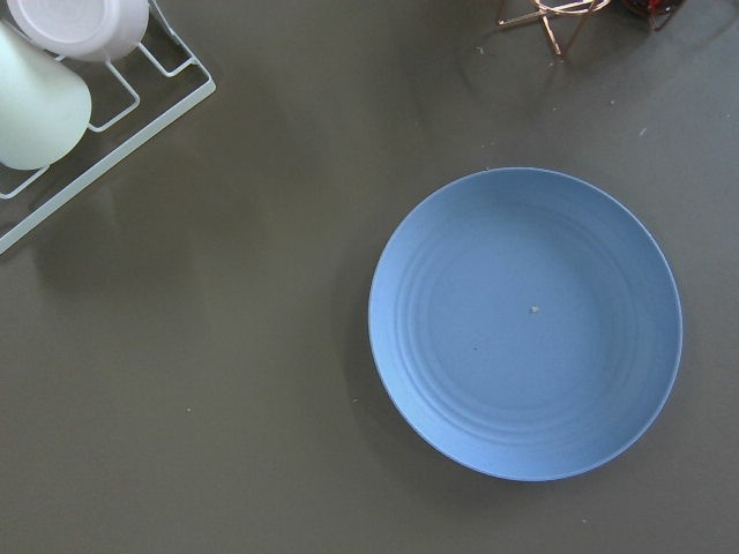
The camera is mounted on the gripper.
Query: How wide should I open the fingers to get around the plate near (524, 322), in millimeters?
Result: 226
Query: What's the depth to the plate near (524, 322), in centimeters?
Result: 41
